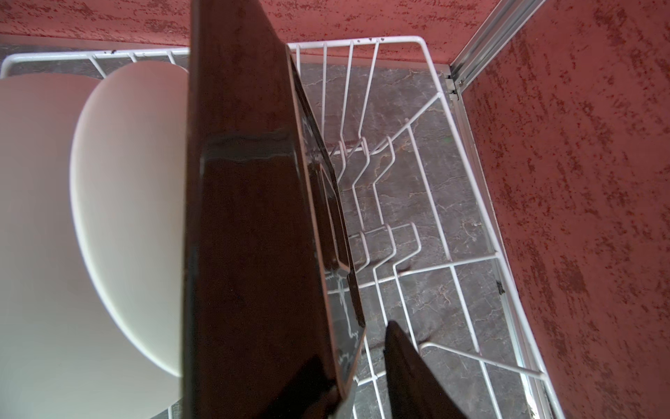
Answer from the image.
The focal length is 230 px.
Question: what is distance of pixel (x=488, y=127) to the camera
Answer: 39.4 centimetres from the camera.

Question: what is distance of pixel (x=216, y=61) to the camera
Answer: 6.5 centimetres from the camera.

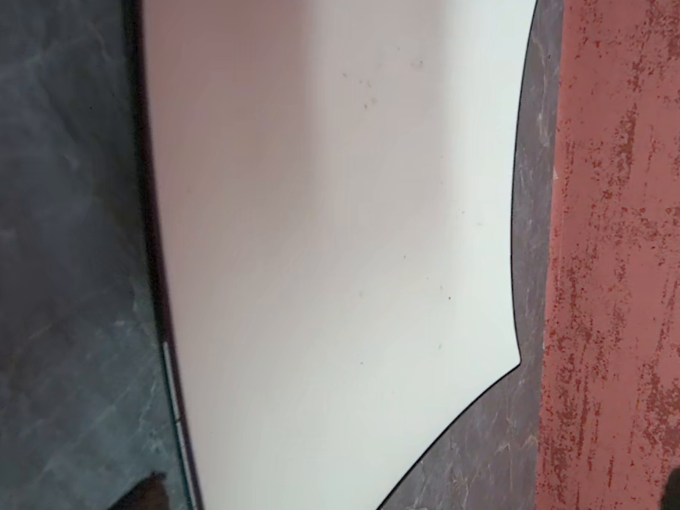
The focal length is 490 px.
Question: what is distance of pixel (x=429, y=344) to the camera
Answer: 24.5 centimetres from the camera.

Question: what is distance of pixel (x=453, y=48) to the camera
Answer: 21.2 centimetres from the camera.

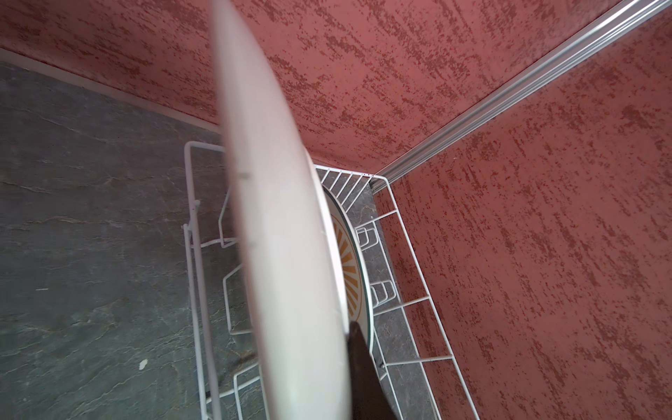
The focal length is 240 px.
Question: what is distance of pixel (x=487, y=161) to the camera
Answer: 49.7 centimetres from the camera.

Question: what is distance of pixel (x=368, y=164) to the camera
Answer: 61.7 centimetres from the camera.

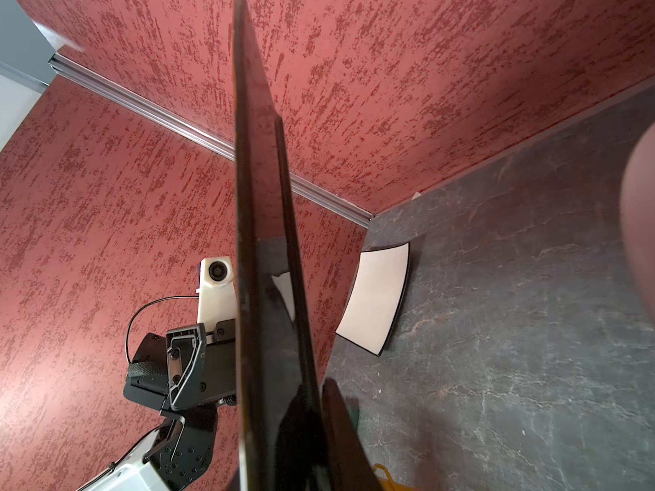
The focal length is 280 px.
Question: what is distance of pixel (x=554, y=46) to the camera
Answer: 33.2 centimetres from the camera.

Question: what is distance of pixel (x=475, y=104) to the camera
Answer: 42.8 centimetres from the camera.

